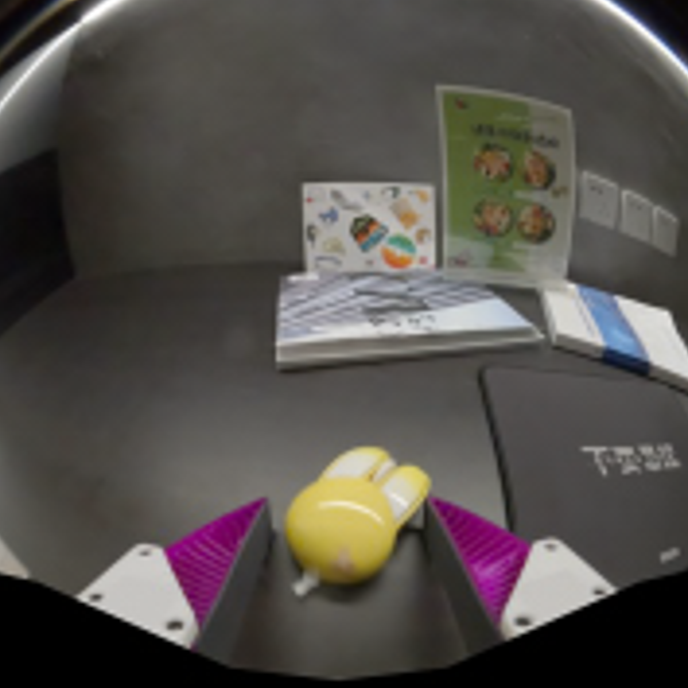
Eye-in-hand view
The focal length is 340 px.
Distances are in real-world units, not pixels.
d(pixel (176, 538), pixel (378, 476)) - 13.2 centimetres
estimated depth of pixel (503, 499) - 19.2 centimetres
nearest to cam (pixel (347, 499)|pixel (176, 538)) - pixel (347, 499)
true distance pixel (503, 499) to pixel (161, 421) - 27.4 centimetres
